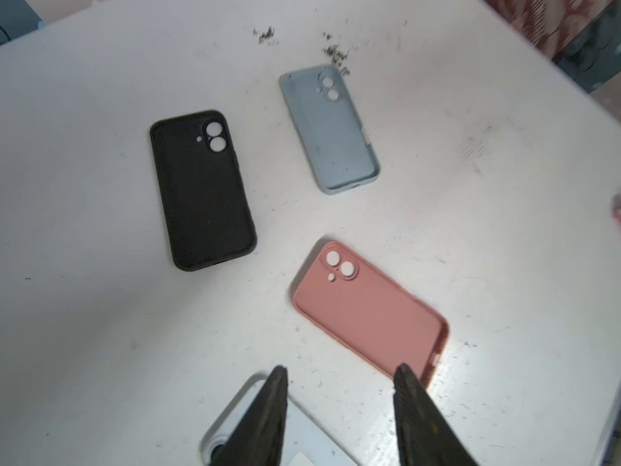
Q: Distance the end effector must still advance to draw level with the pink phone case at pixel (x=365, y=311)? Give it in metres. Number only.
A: 0.134
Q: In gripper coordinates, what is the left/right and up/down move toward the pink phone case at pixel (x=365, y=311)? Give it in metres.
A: 0.029 right and 0.097 down
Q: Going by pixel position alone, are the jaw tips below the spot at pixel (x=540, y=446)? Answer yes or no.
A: no
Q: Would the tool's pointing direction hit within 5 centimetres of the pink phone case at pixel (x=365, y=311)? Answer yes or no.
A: no
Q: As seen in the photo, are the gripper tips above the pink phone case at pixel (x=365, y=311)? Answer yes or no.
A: no
